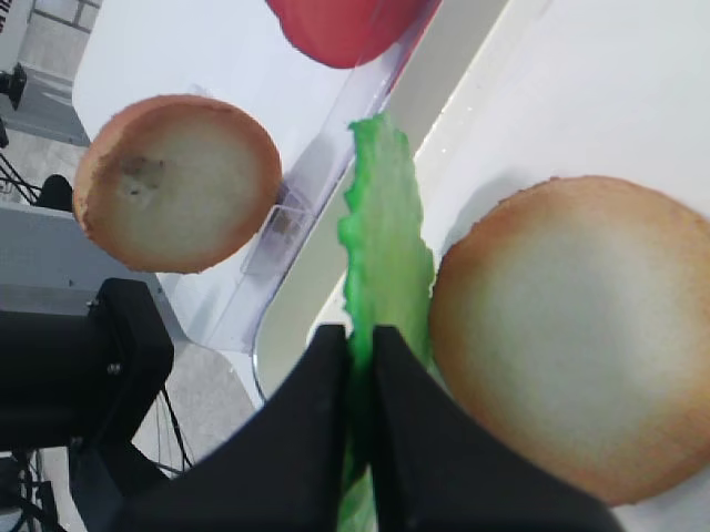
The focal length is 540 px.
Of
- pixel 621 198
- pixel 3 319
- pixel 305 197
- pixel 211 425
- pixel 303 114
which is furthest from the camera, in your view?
pixel 211 425

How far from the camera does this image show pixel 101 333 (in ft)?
1.270

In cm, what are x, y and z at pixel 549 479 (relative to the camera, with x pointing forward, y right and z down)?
(6.3, 2.2, 2.7)

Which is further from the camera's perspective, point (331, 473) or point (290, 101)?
point (290, 101)

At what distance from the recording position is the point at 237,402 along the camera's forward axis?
1.516 metres

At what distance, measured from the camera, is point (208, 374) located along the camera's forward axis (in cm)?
163.7

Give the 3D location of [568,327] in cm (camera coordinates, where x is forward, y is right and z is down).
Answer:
(16.3, 6.3, 2.4)

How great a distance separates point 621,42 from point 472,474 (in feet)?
0.560

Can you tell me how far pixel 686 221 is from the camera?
0.488ft

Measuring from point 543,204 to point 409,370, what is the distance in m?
0.102

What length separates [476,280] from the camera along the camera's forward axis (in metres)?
0.188

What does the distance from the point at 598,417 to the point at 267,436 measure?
0.115 meters

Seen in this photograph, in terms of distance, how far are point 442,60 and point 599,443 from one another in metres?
0.151

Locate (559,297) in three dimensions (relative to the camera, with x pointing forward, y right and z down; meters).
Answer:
(0.167, 0.062, 0.015)

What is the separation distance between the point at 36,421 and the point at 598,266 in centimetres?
35.7

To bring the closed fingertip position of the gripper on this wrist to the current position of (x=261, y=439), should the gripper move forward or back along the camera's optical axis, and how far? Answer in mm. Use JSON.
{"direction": "back", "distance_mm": 49}

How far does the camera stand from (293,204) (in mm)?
281

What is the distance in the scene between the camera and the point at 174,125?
240mm

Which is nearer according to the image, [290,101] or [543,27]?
[543,27]

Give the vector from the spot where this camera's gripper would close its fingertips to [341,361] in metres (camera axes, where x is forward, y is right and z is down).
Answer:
(-0.022, -0.003, -0.004)

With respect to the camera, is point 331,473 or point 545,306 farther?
point 545,306

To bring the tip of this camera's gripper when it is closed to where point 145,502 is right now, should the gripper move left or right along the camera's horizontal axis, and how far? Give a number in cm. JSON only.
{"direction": "left", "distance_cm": 2.2}

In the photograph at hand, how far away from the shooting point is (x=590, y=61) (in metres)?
0.190

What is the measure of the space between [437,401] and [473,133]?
15.5 centimetres

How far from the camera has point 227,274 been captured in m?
0.330

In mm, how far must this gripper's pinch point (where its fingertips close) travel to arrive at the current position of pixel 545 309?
75

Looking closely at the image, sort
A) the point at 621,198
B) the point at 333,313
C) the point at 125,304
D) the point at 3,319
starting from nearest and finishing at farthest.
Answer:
the point at 621,198 < the point at 333,313 < the point at 3,319 < the point at 125,304
